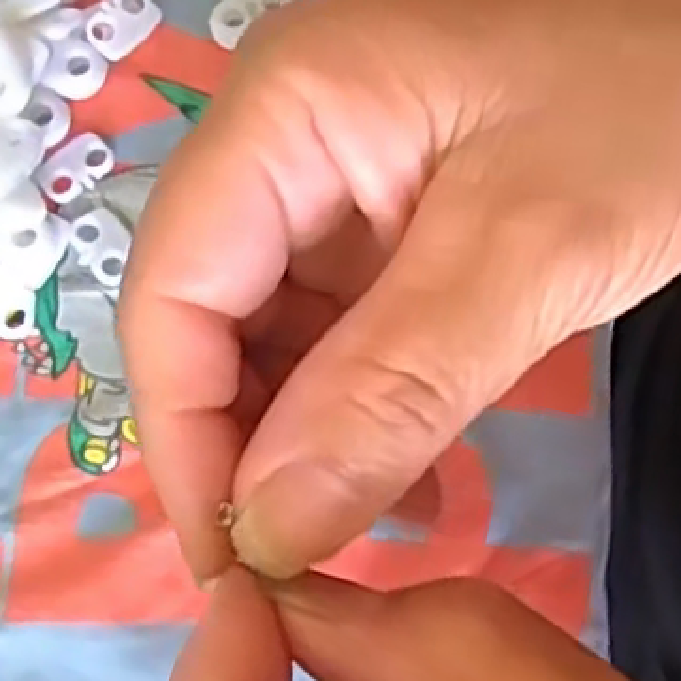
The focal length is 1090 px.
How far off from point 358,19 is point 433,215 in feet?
0.10

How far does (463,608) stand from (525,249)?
0.05m

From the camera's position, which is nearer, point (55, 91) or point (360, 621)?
point (360, 621)

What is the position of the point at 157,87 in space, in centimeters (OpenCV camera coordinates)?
(-4.5, -6.2, 25.9)

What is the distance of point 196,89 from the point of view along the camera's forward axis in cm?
25.9

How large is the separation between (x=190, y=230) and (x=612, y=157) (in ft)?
0.19

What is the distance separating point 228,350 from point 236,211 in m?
0.02

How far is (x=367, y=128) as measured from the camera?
0.15 m

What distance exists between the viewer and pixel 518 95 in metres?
0.14

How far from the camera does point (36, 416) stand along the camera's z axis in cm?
24.1

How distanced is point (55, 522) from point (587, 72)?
0.15m

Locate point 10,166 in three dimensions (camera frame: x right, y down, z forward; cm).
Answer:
(-7.4, -3.9, 23.9)

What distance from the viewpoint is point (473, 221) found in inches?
5.67

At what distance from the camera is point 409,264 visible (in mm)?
146

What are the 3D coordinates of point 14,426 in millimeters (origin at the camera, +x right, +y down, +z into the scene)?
(-73, 19, 240)

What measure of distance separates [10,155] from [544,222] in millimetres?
142

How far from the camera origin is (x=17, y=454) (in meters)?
0.24

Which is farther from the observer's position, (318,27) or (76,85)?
(76,85)

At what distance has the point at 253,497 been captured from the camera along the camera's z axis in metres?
0.15

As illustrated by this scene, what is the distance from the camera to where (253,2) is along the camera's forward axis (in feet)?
0.85
